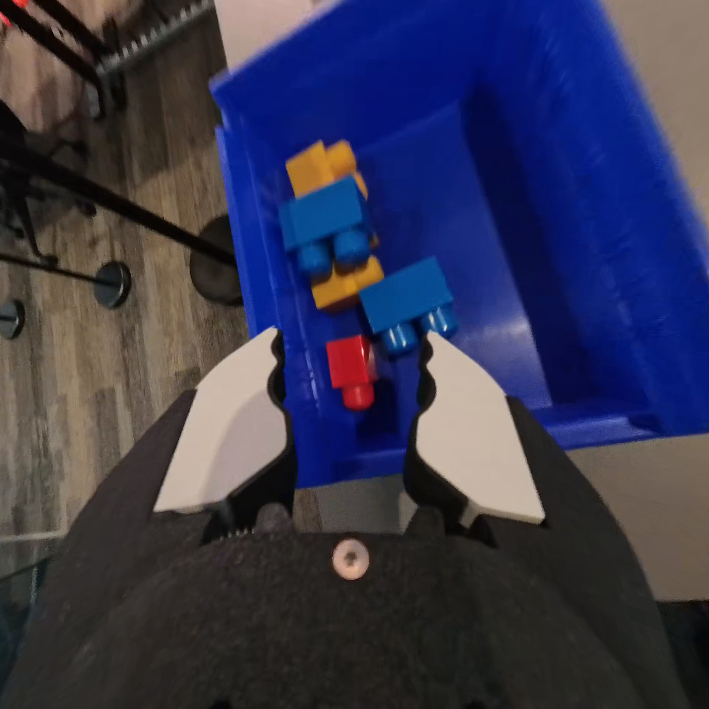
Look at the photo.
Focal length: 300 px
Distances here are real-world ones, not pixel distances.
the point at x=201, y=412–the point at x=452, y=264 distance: 222 mm
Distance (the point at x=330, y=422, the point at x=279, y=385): 133 mm
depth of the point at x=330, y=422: 226 mm
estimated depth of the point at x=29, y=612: 1314 mm
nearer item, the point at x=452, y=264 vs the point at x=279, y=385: the point at x=279, y=385
